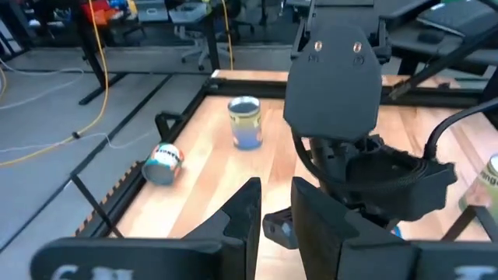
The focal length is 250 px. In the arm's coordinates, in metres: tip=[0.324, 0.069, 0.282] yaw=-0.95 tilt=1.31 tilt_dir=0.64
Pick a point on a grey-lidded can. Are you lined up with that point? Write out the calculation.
Grey-lidded can: pixel (481, 194)
Where the gripper would land if it went straight down: below the picture
Offset right in the picture ≈ 0.316 m
Offset up in the picture ≈ 0.180 m
Picture right, in the arm's axes = (cos(yaw), sin(yaw)) = (cos(-0.95), sin(-0.95)) = (0.582, -0.813)
Picture up, in the arm's axes = (-sin(yaw), cos(yaw)) = (0.813, 0.582)
Move = offset right × picture right + offset up × picture up = 0.316 × (0.582, -0.813) + 0.180 × (0.813, 0.582) = (0.330, -0.152) m
New position = tip + move = (0.324, 0.069) + (0.330, -0.152) = (0.654, -0.083) m
Length of the move = √(0.330² + (-0.152)²) = 0.363 m
Lined up (within 0.02 m)? 0.363 ≥ 0.02, so no
